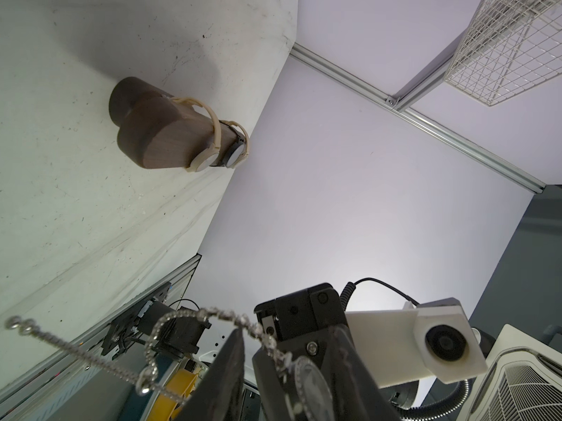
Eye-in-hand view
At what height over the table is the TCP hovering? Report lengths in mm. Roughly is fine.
205
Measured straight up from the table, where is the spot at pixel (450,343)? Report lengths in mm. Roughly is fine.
306
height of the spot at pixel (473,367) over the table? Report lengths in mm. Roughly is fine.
317
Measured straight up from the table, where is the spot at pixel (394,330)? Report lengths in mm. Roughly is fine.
285
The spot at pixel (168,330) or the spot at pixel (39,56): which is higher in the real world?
spot at pixel (168,330)
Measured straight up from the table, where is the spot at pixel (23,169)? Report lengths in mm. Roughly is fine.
0
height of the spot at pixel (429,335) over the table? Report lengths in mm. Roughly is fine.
295
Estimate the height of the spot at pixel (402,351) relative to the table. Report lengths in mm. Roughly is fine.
293
